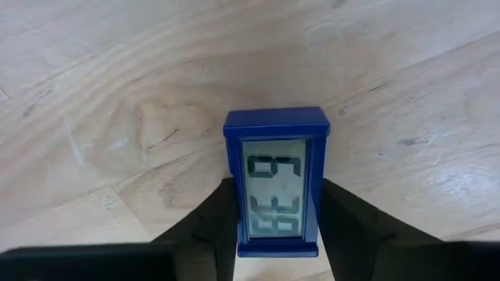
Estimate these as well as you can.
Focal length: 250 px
width across the small blue digital clock	3 cm.
the small blue digital clock real-world length	6 cm.
sensor-to-small blue digital clock distance	9 cm.
